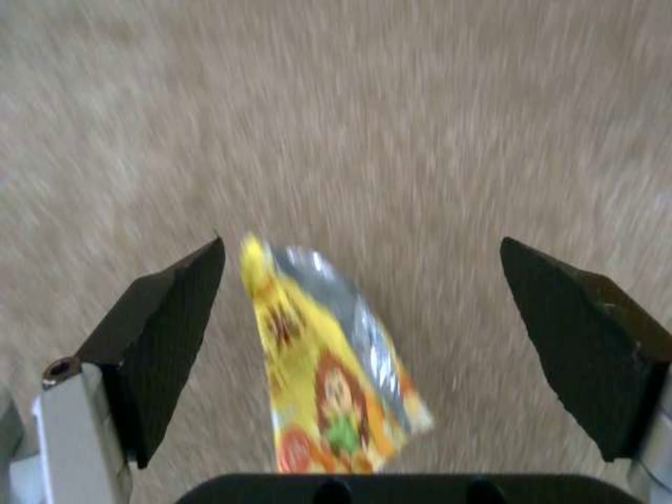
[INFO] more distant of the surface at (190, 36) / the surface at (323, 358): surface at (190, 36)
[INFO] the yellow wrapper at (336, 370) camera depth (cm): 18
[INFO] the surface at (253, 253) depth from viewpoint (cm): 19
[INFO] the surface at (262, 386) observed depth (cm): 20
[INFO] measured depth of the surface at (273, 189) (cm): 24
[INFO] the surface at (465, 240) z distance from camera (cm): 22
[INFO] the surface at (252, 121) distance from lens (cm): 25
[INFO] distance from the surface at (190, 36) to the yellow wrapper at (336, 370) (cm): 24
